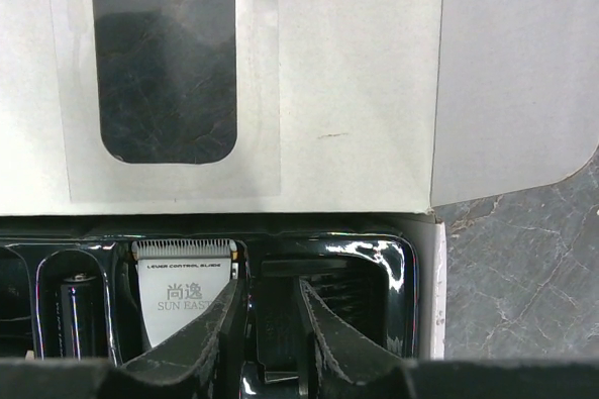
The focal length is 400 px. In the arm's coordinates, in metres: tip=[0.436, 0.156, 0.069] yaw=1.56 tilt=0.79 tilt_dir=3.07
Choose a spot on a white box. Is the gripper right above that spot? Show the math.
White box: pixel (404, 102)
Where the gripper would land: (267, 284)
Error right in the image ≈ 0.046 m
Error up in the image ≈ 0.067 m
Image right, in the arm's axes = (cos(yaw), sin(yaw)) = (cos(1.56), sin(1.56)) = (0.011, 1.000)
Image up, in the arm's axes = (-sin(yaw), cos(yaw)) = (-1.000, 0.011)
Move = error right · image right + error up · image up = 0.046 · (0.011, 1.000) + 0.067 · (-1.000, 0.011) = (-0.066, 0.047) m
Target = tip + move = (0.436, 0.156) + (-0.066, 0.047) = (0.370, 0.203) m
Distance to move = √((-0.066)² + 0.047²) = 0.081 m
Lined up (within 0.02 m)? 0.081 ≥ 0.02, so no
